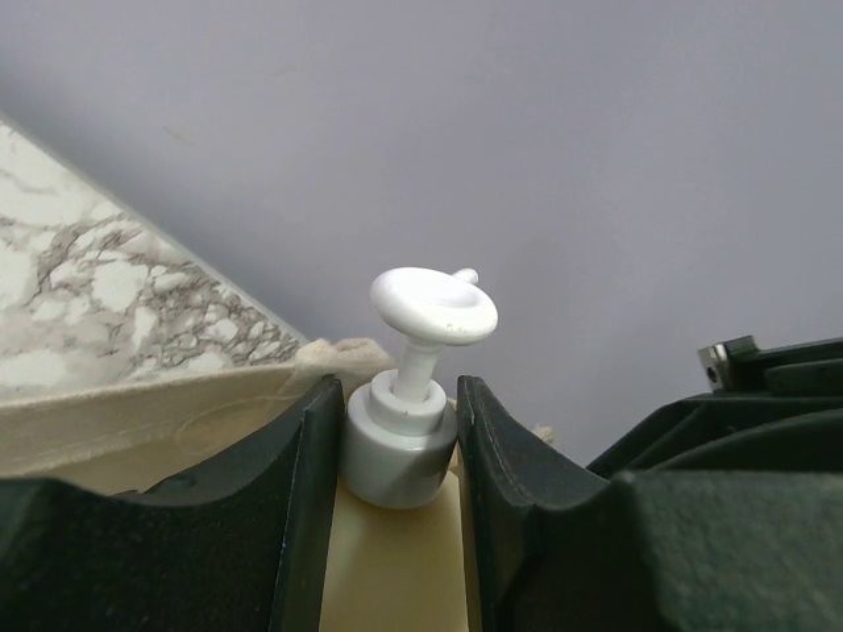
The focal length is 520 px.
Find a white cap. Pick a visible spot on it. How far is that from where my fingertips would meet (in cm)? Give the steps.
Where the fingertips would meet: at (401, 387), depth ≈ 14.9 cm
White cap: at (399, 433), depth ≈ 12.4 cm
Forward = object depth − fingertip depth = 12.4 − 14.9 = -2.5 cm
Right of the fingertips ≈ 0.1 cm
Down from the fingertips ≈ 0.8 cm
Total distance = √(forward² + right² + down²) = √((-2.5)² + 0.1² + 0.8²) = 2.6 cm
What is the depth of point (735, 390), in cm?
17.5
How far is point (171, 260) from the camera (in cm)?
49.6
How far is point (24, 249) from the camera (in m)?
0.415
